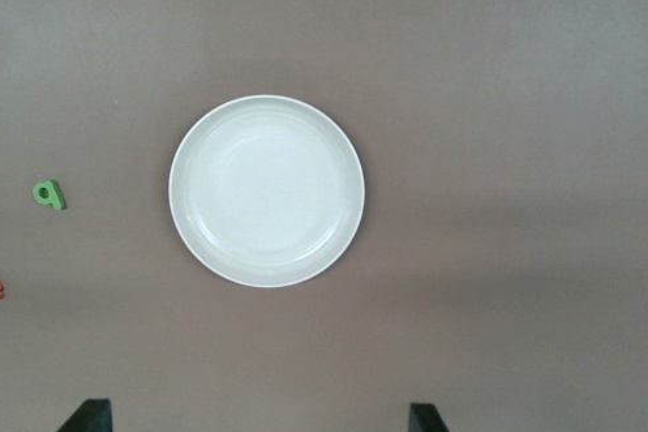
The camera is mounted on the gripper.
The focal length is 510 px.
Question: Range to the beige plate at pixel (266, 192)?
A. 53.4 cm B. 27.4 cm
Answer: A

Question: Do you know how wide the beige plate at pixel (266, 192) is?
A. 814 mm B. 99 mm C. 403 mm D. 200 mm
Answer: D

